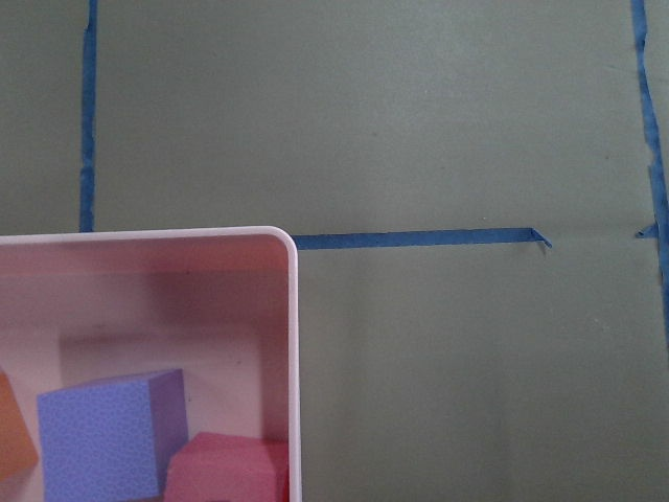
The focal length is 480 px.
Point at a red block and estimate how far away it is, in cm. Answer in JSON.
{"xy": [216, 468], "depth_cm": 26.1}
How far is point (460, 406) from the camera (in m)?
0.321
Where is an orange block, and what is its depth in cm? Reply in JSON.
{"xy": [17, 449], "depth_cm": 30.6}
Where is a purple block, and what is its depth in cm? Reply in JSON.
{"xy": [112, 433], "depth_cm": 26.0}
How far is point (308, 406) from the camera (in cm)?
32.2
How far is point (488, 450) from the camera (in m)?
0.317
